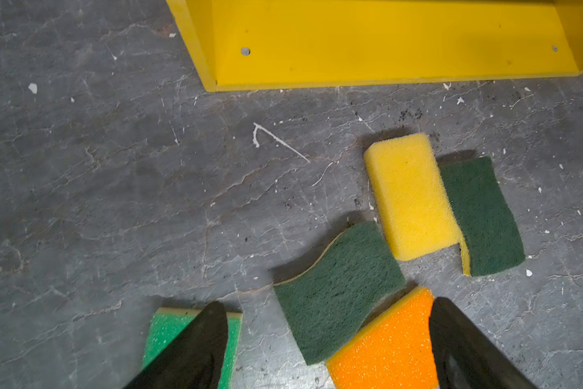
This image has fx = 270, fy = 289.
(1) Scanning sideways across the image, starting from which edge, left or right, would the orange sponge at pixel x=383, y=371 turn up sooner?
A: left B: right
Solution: B
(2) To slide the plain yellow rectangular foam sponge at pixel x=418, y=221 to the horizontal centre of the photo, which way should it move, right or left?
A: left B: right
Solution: A
